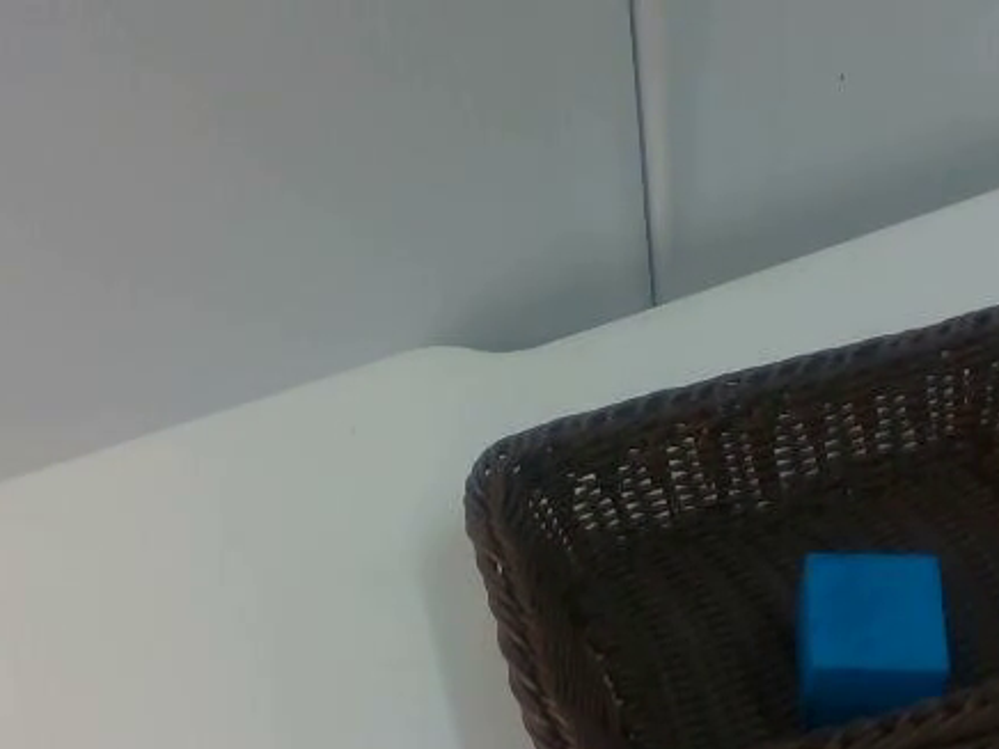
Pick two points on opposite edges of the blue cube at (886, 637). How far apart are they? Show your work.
Actual span ≈ 5.2 cm
Edge pixels: (798, 642), (944, 635)
Apparent span = √((944 − 798)² + (642 − 635)²) = 146 px
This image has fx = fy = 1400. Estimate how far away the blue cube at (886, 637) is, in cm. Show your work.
Distance = focal length × actual span ÷ apparent span = 1400 × 5.2 ÷ 146 = 49.9 cm
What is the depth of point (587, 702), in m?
0.53
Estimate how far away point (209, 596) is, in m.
0.63
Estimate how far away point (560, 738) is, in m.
0.48
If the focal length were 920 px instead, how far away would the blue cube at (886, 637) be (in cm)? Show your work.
Distance = focal length × actual span ÷ apparent span = 920 × 5.2 ÷ 146 = 32.8 cm
